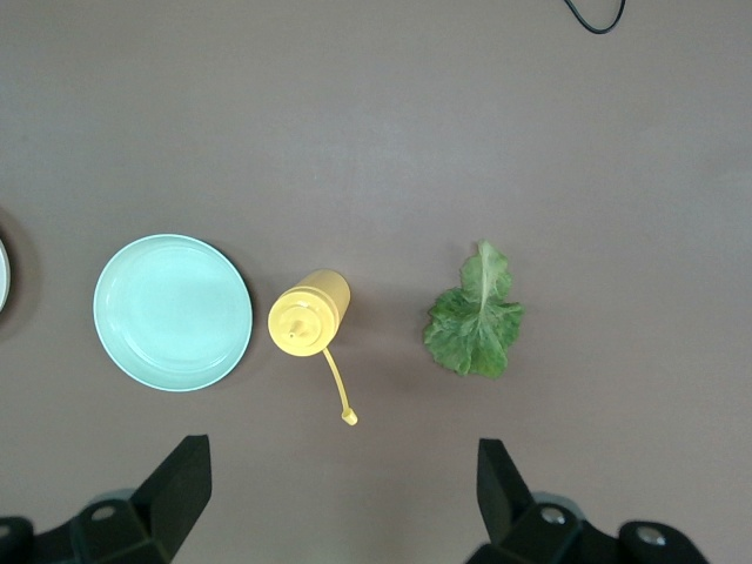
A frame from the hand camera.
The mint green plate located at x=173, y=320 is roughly 19.4 centimetres across.
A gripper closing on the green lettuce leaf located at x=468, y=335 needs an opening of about 10.6 centimetres.
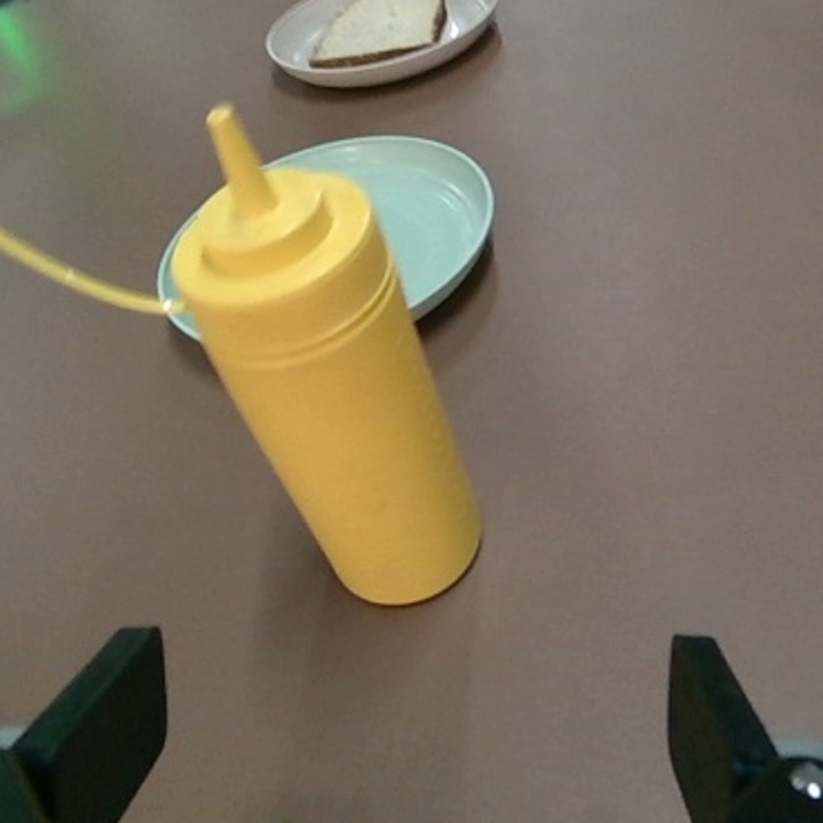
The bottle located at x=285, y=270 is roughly 6.0 centimetres across.
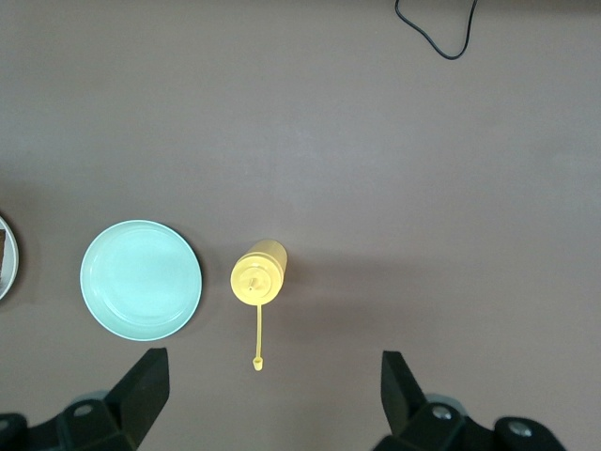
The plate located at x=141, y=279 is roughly 19.6 centimetres across.
